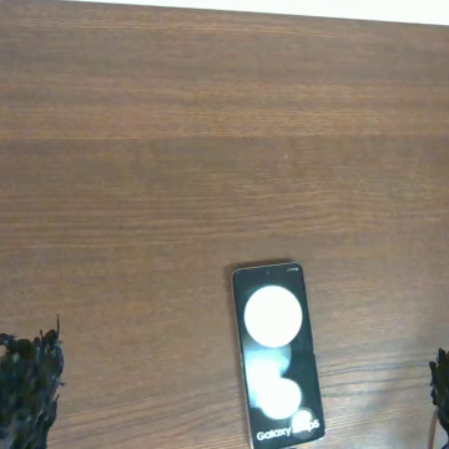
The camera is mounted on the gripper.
Q1. Could you estimate how far the phone at (272,312) is from the fingertips of the gripper in cm? Digits only.
A1. 29.4

